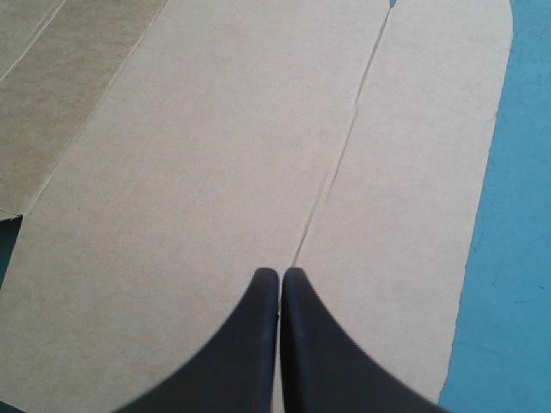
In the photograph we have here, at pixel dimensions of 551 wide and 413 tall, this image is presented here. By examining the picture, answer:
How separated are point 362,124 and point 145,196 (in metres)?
0.166

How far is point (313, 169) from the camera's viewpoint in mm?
302

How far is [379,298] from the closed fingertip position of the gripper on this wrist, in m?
0.159

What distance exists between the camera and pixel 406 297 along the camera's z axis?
0.263m

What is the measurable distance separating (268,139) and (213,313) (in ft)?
0.420

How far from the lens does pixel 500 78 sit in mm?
331

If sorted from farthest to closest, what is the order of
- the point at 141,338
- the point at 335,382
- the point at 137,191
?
the point at 137,191 → the point at 141,338 → the point at 335,382

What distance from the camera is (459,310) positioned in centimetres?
25.9

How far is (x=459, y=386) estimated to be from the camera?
0.242 meters

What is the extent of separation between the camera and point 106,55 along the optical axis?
35.0 cm

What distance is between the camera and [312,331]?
0.085 m

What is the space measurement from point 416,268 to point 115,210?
203 mm

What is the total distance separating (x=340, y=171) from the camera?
301mm

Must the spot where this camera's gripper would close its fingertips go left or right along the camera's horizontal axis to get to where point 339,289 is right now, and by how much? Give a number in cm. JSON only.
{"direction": "right", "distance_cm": 3.9}

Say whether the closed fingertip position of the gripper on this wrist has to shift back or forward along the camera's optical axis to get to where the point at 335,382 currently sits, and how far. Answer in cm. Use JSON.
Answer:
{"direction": "back", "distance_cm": 5.5}

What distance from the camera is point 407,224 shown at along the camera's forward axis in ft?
0.928

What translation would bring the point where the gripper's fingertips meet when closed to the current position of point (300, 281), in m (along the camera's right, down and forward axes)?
(0.005, -0.008, -0.014)

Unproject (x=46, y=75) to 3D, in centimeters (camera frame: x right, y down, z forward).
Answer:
(-18.2, -8.9, 34.2)

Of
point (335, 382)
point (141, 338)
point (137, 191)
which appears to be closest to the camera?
point (335, 382)

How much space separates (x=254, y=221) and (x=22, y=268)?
0.151m

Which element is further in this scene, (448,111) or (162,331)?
(448,111)

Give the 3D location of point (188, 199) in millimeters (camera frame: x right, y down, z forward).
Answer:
(-59, 9, 294)

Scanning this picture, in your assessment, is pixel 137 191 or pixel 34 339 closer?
pixel 34 339

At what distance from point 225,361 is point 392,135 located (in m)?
0.266

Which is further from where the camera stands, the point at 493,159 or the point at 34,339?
the point at 493,159

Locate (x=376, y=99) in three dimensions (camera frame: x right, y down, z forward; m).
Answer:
(0.078, -0.067, 0.327)

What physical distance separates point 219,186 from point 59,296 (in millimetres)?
121
